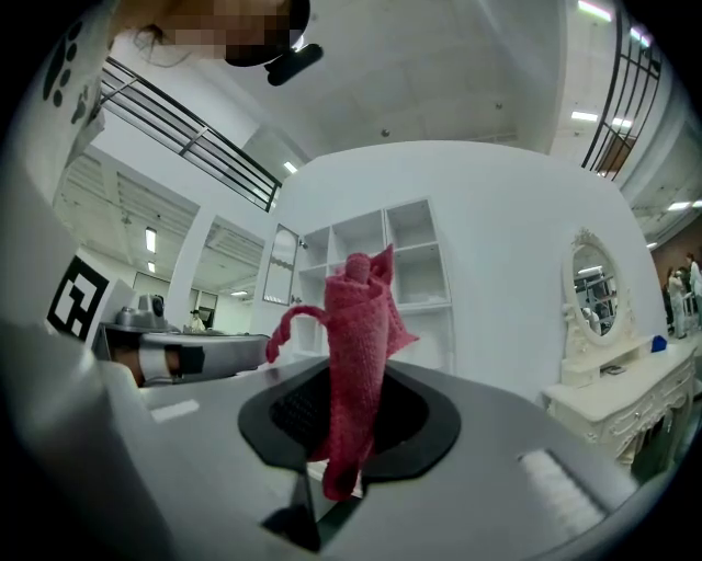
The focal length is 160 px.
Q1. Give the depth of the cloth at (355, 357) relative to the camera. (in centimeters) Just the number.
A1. 7.4

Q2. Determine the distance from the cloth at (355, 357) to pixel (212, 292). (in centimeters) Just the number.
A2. 801.6

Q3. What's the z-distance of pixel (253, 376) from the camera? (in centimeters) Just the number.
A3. 6.6

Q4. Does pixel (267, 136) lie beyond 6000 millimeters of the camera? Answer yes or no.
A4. no

